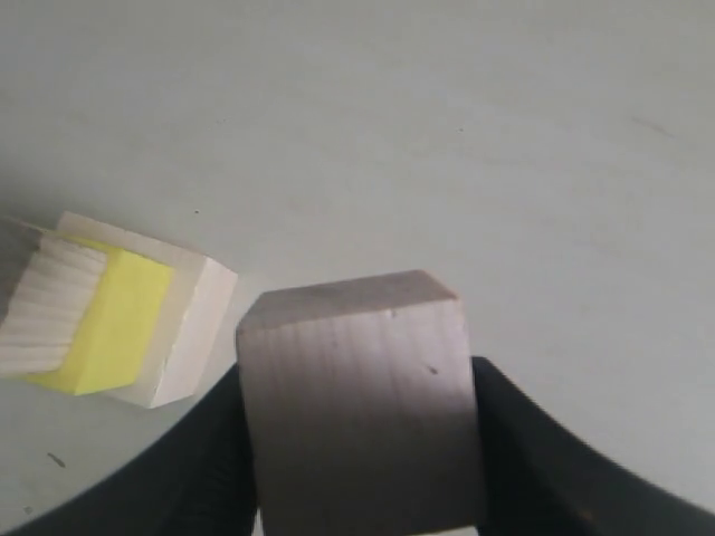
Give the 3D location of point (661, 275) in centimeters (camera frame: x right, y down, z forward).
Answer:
(20.2, 1.8, 36.5)

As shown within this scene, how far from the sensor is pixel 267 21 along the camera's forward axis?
0.402 m

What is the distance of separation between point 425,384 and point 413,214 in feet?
0.933

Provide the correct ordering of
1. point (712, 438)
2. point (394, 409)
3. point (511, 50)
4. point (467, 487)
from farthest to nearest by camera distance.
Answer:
point (511, 50)
point (712, 438)
point (394, 409)
point (467, 487)

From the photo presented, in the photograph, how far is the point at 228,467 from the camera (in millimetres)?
87

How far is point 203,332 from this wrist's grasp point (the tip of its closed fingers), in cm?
22.6

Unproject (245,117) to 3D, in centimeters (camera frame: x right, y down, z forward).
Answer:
(-7.7, -9.1, 38.8)

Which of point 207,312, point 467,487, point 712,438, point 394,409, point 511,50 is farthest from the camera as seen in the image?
point 511,50

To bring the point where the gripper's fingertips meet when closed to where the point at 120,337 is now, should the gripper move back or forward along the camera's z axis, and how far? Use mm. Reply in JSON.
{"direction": "forward", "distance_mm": 124}

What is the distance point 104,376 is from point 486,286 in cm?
23.4

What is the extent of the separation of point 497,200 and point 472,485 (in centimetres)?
32.2

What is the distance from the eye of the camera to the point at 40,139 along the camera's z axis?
386 millimetres

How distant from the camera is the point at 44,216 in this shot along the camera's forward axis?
37.5 cm

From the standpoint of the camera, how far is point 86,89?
0.393 meters

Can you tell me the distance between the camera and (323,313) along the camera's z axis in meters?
0.096

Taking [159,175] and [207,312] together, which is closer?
[207,312]

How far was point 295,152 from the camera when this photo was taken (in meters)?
0.383

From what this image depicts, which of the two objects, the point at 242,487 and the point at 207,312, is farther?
the point at 207,312

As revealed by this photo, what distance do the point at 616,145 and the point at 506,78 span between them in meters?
0.088

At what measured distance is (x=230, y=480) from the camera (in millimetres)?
88

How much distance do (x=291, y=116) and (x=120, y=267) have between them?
196mm

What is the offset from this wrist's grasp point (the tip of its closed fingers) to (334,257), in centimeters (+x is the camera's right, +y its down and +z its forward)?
(-1.5, -2.7, 24.9)

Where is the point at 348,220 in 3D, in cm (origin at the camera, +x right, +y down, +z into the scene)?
(-0.5, -1.8, 37.3)

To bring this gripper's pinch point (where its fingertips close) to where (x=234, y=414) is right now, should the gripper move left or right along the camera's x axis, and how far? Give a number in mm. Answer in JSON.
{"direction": "left", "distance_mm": 22}

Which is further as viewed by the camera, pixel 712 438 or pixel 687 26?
pixel 687 26

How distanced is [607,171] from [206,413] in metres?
0.357

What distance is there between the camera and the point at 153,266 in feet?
0.859
